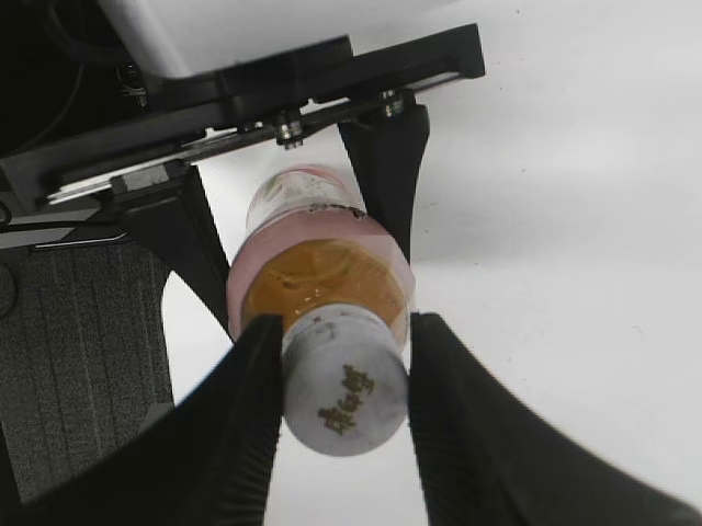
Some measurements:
I need to line up with the bottle at 318,263. How far sideways (centimeters)?
=> Left 0.8 centimeters
Report the depth value at the bottle at 318,263. Measure in centimeters.
=> 15.3 centimeters
The white cap at 343,395: lateral and vertical shift needed to align the TCP (centimeters)?
=> Left 0.1 centimeters, down 0.5 centimeters
Please tell me how far I should go up or down in the tool frame to center on the bottle at 318,263. Measure in centimeters.
=> Up 0.4 centimeters
